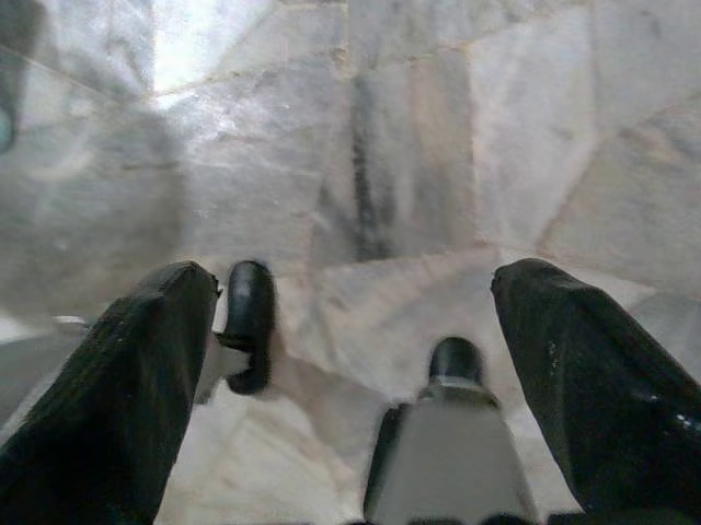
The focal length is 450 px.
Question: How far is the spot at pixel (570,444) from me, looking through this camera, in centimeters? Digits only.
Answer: 7.5

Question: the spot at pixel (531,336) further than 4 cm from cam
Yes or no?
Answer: yes

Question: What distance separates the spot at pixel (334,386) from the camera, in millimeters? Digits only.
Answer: 648

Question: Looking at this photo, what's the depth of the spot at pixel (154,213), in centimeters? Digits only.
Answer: 67.9

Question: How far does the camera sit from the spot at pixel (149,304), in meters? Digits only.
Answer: 0.078

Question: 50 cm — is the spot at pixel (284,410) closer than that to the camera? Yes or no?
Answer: no

